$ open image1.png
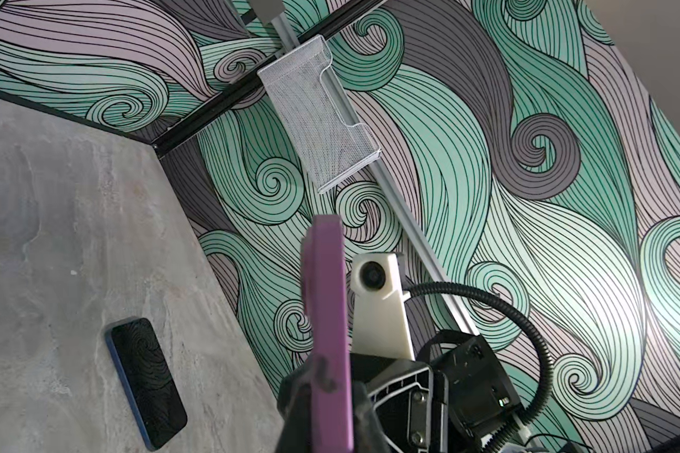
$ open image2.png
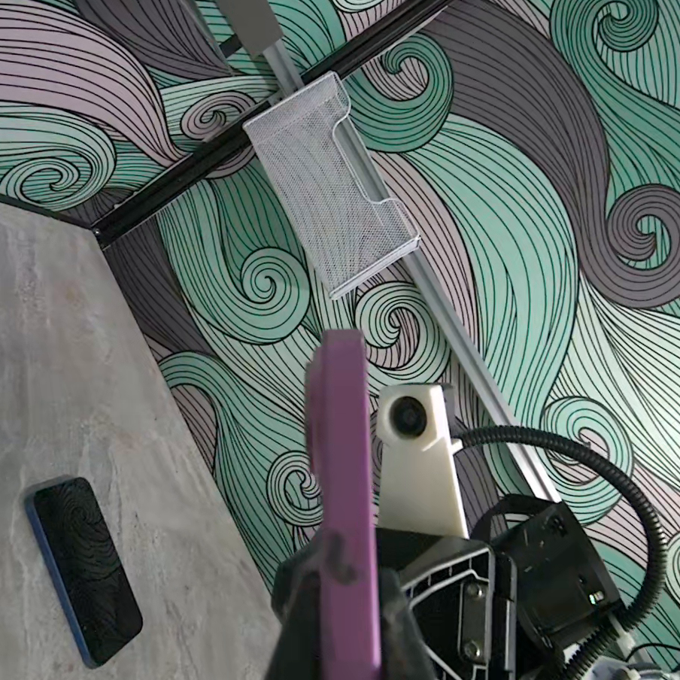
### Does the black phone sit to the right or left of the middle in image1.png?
left

